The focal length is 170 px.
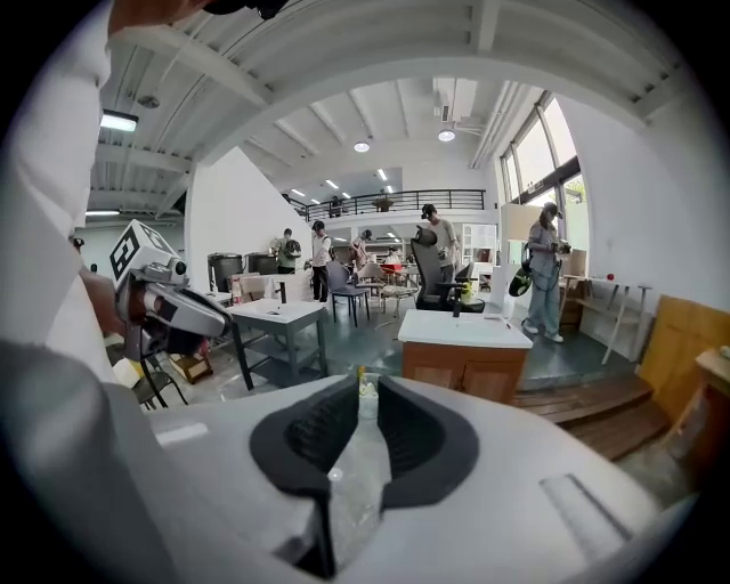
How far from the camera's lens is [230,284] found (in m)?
2.331

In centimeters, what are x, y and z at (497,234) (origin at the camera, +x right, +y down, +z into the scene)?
(393.4, -171.0, 433.1)

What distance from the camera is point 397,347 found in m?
1.661

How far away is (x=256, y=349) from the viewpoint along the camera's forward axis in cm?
125.7

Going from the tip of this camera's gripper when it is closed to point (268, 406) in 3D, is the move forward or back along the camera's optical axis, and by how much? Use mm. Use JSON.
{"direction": "back", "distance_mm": 47}

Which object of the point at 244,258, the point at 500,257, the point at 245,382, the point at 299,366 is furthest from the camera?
the point at 500,257

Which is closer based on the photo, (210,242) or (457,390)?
(457,390)

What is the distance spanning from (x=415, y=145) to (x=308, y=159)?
4560 mm

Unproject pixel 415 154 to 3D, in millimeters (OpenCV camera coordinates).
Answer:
(1856, -5251, 5472)

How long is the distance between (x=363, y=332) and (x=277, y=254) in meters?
2.965

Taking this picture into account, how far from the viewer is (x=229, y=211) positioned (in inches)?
105.68

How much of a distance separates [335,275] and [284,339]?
3.927 ft

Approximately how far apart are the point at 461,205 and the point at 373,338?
641.6 cm

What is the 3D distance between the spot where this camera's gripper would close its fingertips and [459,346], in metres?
0.730

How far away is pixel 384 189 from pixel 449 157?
112.96 inches

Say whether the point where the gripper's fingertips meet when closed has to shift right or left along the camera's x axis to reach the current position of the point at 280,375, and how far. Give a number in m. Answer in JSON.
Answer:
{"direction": "left", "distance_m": 0.752}

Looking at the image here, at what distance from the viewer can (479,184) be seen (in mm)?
5248

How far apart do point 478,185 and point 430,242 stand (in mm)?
6215

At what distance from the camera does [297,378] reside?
3.501ft

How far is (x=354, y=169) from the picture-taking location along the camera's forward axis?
19.905ft

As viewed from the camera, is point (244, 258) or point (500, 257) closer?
point (244, 258)

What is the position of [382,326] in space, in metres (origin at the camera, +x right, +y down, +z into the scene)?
(0.195, 0.460, 2.172)

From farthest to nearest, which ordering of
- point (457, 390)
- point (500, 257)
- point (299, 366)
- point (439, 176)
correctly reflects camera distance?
point (439, 176) → point (500, 257) → point (299, 366) → point (457, 390)

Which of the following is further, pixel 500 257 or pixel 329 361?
pixel 500 257

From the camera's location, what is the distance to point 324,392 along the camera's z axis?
3.21 inches

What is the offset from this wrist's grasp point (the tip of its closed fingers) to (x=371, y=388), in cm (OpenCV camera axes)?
(3.5, 65.9, 105.2)

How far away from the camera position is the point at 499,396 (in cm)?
64.6
